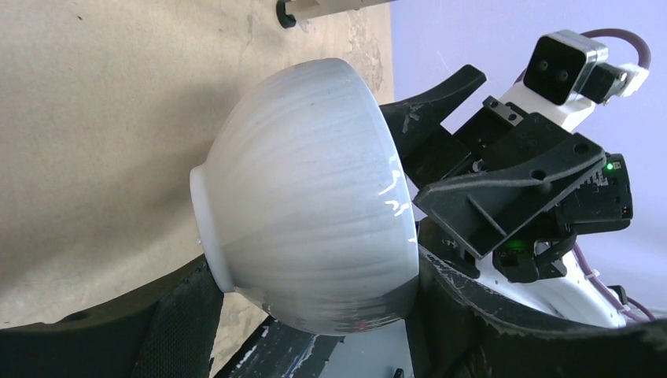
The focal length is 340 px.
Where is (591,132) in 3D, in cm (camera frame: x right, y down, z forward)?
(43.6, -10.3, 57.8)

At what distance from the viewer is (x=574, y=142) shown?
211 millimetres

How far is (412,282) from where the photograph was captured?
4.26 inches

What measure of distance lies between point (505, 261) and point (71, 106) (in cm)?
36.4

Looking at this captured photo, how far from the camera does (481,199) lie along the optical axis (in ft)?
0.662

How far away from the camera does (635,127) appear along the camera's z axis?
55.3 cm

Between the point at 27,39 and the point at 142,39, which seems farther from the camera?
the point at 142,39

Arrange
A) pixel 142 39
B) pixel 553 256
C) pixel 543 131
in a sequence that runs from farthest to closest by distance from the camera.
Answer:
pixel 553 256 > pixel 543 131 > pixel 142 39

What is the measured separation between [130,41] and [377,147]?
14.9 cm

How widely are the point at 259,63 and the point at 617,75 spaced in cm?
25.6

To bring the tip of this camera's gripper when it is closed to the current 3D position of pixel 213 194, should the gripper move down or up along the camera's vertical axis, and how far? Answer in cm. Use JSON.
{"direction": "up", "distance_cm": 2.4}

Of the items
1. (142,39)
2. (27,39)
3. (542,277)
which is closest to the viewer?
(27,39)

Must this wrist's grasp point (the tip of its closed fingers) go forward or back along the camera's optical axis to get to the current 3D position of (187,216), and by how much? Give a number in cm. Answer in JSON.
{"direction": "forward", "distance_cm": 5.7}

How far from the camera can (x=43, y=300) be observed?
13.8cm

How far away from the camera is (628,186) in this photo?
0.871 feet

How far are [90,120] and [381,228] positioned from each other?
143 mm

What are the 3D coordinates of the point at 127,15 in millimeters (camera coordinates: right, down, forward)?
(-105, -87, 165)

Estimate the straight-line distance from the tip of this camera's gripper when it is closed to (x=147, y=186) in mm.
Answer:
104

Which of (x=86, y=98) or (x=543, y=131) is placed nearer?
(x=86, y=98)

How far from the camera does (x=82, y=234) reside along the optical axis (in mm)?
150

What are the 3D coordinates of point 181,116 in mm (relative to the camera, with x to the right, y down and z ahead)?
(-93, -44, 198)

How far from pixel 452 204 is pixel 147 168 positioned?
16.9 cm

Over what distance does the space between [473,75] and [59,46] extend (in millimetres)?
263

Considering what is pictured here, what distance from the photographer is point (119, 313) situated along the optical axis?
7.4 centimetres

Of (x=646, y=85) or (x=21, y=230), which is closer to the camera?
(x=21, y=230)

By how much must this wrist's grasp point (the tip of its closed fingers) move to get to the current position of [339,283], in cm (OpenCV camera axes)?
(0.8, 0.2, -4.6)

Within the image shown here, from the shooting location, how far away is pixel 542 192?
209mm
